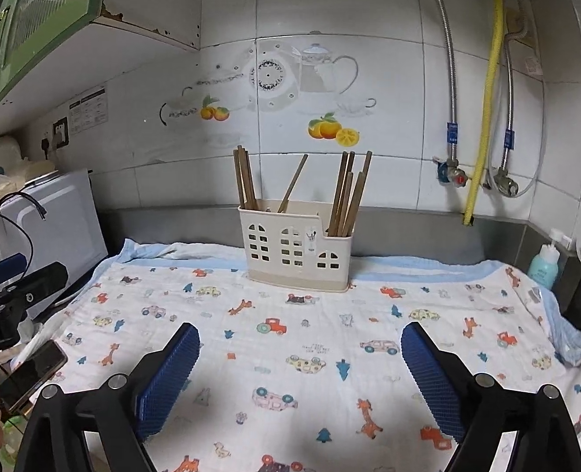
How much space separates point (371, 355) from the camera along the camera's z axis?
13.00 inches

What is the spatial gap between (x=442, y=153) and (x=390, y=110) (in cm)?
14.0

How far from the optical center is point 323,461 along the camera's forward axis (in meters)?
0.200

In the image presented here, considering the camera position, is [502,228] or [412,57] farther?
[502,228]

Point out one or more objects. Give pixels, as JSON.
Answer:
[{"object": "phone", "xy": [32, 375]}, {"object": "soap bottle", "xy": [543, 262]}]

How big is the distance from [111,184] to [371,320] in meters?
0.710

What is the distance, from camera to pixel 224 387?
292mm

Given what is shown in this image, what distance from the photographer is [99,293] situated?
0.467 meters

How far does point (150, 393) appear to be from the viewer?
0.064 meters

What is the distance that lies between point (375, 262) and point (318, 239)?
179 millimetres

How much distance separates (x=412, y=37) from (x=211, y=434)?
2.336 ft

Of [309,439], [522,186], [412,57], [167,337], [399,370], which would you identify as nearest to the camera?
[309,439]

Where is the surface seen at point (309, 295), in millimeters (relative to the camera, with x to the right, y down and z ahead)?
(33, 103, 465)

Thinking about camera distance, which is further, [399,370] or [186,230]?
[186,230]

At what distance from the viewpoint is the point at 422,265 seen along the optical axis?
1.744 feet

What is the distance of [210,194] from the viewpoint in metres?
0.590

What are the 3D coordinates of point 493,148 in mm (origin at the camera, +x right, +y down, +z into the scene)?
(424, -192, 434)

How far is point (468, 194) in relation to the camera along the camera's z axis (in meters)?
0.499
